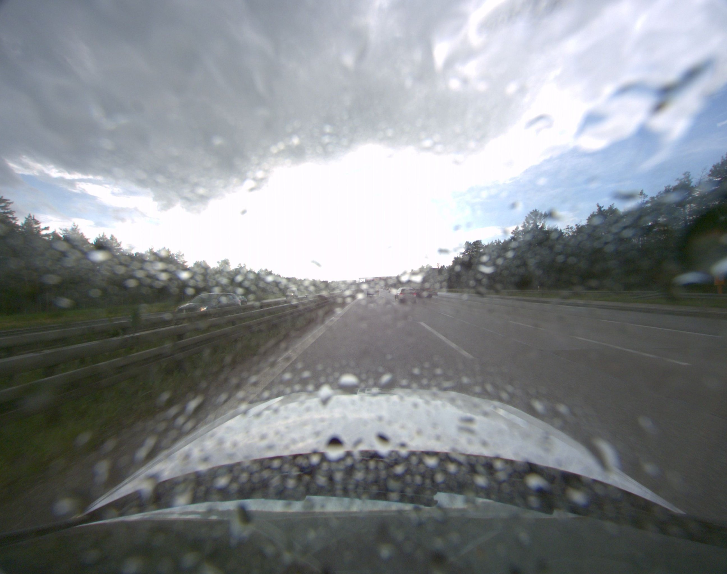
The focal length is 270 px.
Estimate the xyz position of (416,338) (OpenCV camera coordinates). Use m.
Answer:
(1.33, 1.46, 7.58)

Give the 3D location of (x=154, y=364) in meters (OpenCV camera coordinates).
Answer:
(-3.20, 1.16, 4.07)

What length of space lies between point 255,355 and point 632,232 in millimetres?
42869

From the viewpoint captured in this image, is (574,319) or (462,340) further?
(574,319)

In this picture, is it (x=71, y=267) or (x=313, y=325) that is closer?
(x=313, y=325)

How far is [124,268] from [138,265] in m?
5.94

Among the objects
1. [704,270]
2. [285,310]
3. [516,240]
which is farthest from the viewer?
[516,240]

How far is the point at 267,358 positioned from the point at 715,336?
448 inches

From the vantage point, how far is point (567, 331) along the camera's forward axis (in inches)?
320

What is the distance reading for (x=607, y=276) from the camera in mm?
44718

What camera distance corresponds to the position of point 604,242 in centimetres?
3598

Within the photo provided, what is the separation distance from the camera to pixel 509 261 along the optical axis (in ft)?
193

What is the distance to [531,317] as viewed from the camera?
1175 cm

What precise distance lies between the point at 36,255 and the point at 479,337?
6131cm

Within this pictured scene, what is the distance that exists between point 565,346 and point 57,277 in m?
63.3

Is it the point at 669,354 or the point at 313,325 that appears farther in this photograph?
the point at 313,325

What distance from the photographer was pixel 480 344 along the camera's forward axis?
21.5ft

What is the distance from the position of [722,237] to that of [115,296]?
84.3 metres

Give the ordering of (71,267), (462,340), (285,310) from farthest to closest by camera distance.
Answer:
(71,267) > (285,310) > (462,340)

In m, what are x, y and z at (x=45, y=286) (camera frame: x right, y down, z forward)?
(-50.12, 0.22, 42.19)

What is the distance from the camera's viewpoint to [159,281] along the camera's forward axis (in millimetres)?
66364

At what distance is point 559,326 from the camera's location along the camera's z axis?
9.05m

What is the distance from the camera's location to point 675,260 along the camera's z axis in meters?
37.3
